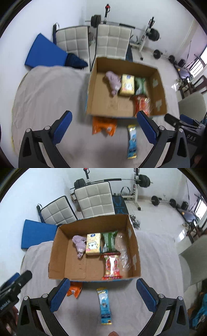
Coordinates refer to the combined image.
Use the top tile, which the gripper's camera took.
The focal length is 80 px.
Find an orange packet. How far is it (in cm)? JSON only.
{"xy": [103, 126], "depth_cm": 27.8}
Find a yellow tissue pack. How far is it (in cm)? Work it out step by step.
Pixel: (127, 84)
Endpoints: (126, 96), (129, 74)
Span in the image = sqrt((129 - 126)^2 + (96 - 74)^2) = 22 px
Actual span ≈ 10.8 cm
Distance from the camera = focal length * actual span / span in the image = 80 * 10.8 / 22 = 39.3 cm
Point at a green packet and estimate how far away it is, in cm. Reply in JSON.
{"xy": [139, 82], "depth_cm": 37.0}
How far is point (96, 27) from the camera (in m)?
1.198
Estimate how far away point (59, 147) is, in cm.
22.8
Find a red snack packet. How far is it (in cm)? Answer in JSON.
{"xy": [142, 105], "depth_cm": 33.4}
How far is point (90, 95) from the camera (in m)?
0.312
